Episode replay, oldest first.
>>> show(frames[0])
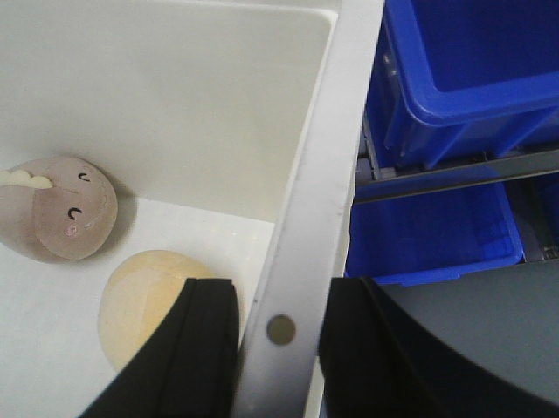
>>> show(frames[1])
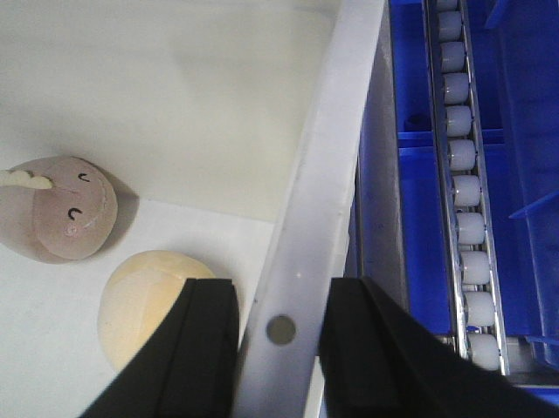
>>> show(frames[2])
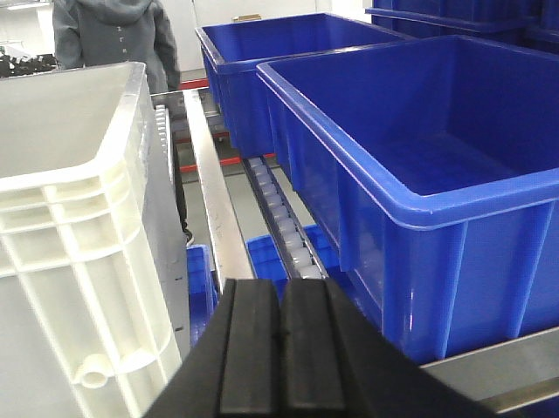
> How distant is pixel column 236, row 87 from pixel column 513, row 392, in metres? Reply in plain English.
Looks like 0.548 m.
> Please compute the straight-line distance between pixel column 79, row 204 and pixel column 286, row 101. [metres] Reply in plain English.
Around 0.332 m.
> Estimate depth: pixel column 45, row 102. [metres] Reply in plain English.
Around 0.445 m.
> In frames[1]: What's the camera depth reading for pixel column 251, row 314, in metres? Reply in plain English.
0.094 m or so.
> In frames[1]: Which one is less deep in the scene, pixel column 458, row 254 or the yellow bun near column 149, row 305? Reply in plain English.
Looks like the yellow bun near column 149, row 305.
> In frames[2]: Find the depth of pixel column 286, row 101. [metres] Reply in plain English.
Around 0.513 m.
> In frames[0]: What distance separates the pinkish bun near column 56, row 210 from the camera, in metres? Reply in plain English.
Depth: 0.306 m.
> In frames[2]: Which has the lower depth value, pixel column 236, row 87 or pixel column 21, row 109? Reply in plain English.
Pixel column 21, row 109 is in front.
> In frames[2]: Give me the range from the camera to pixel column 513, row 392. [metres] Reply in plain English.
Around 0.396 m.
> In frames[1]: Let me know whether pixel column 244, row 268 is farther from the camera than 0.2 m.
yes
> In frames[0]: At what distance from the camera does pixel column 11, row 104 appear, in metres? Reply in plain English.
0.281 m.
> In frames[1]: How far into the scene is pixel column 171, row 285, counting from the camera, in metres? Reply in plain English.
0.288 m or so.
